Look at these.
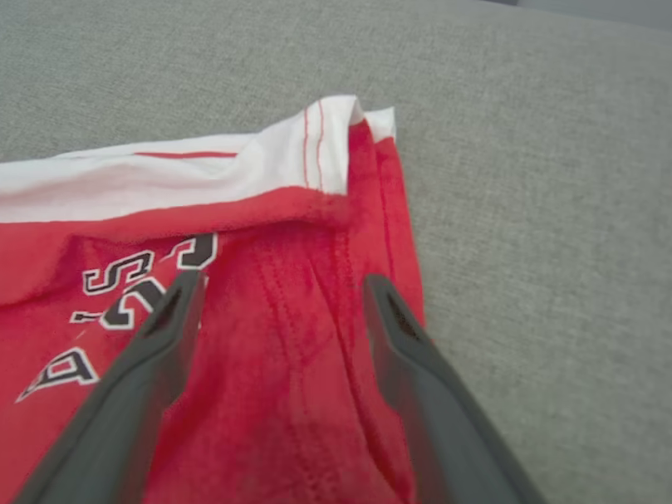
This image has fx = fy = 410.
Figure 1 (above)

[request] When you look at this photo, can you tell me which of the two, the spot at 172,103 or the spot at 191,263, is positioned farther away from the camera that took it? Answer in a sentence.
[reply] Given the spot at 172,103 and the spot at 191,263, the farther one from the lens is the spot at 172,103.
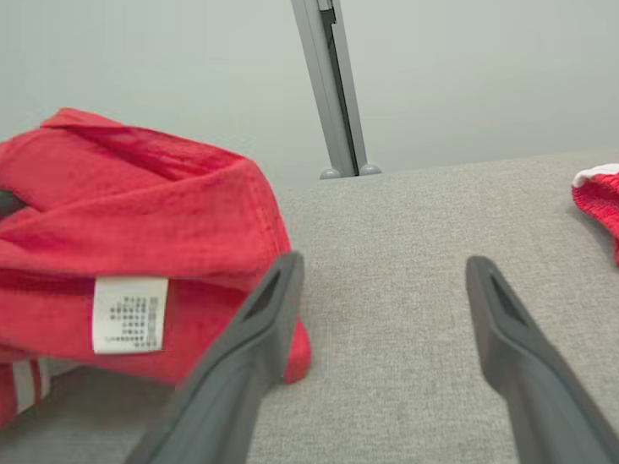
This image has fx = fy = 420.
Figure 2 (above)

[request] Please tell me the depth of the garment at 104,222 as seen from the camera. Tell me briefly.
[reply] The garment at 104,222 sits 0.185 metres from the camera.
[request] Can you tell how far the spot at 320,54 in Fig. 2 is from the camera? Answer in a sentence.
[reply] The spot at 320,54 in Fig. 2 lies at roughly 0.634 metres from the camera.
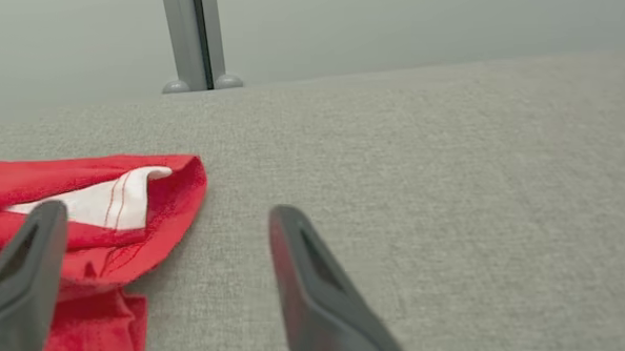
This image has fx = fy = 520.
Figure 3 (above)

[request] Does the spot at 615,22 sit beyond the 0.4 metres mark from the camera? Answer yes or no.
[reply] yes
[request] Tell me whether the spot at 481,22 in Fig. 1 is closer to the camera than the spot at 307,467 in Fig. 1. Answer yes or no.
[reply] no
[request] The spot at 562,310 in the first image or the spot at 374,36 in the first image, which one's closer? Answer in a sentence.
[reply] Looking at the spot at 374,36 in the first image and the spot at 562,310 in the first image, the camera sits closer to the spot at 562,310 in the first image.
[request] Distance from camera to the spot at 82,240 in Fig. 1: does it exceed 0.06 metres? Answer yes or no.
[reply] yes
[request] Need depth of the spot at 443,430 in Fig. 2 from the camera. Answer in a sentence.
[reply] The distance between the camera and the spot at 443,430 in Fig. 2 comes out to 0.171 metres.
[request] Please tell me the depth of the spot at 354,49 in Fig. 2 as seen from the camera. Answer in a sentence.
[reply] The spot at 354,49 in Fig. 2 lies at roughly 0.612 metres from the camera.
